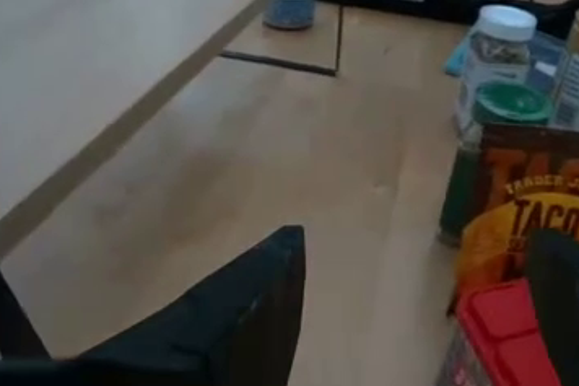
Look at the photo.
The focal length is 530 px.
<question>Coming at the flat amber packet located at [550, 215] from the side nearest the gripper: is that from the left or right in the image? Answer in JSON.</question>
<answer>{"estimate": "left"}</answer>
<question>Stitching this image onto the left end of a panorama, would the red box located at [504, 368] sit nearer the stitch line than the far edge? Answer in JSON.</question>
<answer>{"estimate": "yes"}</answer>
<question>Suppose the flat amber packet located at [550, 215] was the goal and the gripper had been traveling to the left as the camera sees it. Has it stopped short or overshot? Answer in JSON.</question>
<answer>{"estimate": "overshot"}</answer>
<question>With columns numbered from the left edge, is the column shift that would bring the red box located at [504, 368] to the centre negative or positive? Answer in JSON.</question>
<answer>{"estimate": "negative"}</answer>
